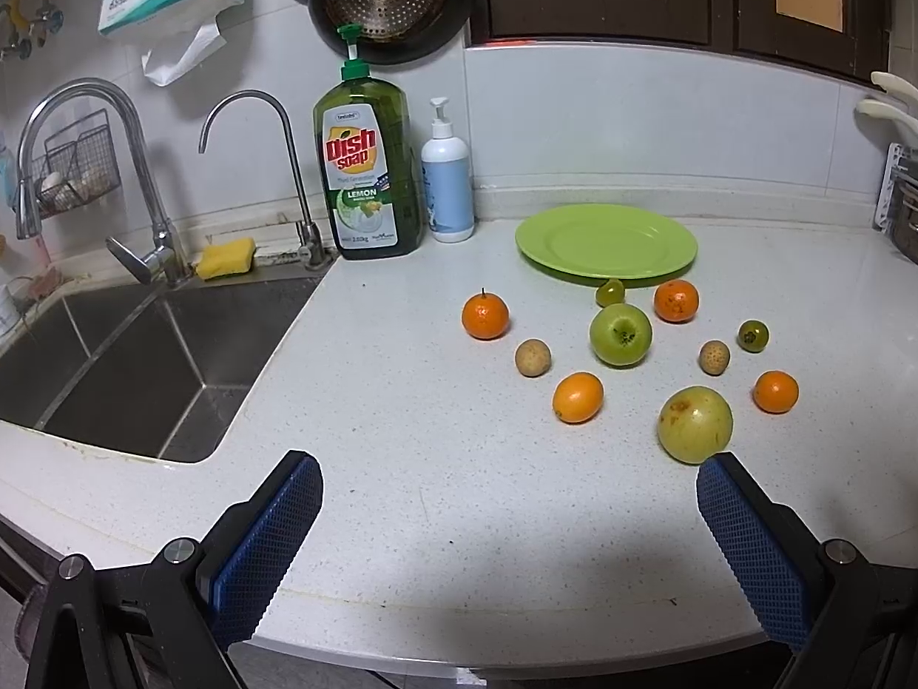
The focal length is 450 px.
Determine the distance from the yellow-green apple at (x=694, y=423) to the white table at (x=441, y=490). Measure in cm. 16.1 cm
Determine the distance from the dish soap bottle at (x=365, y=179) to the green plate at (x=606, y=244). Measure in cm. 30.1 cm
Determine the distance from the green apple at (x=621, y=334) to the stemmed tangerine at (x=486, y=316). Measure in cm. 11.5 cm
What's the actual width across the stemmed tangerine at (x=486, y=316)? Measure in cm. About 4.1 cm.
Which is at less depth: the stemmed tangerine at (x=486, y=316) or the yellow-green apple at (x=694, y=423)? The yellow-green apple is nearer the lens.
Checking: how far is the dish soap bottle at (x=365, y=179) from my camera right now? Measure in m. The camera is 0.493 m from the dish soap bottle at (x=365, y=179).
